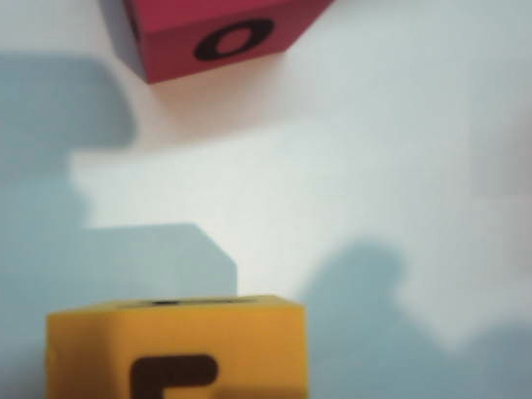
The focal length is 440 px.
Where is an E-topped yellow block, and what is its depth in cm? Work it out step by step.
Location: (181, 382)
Opposite edges: (47, 382), (307, 382)
Apparent size = 307 - 47 = 260 px
True size ≈ 4.5 cm
Depth = focal length * true size / apparent size = 440 * 4.5 / 260 = 7.6 cm
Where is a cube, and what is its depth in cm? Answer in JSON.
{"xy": [186, 36], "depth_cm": 11.1}
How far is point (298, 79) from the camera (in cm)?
15.8
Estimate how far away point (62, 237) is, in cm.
15.0
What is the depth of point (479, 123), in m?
0.172
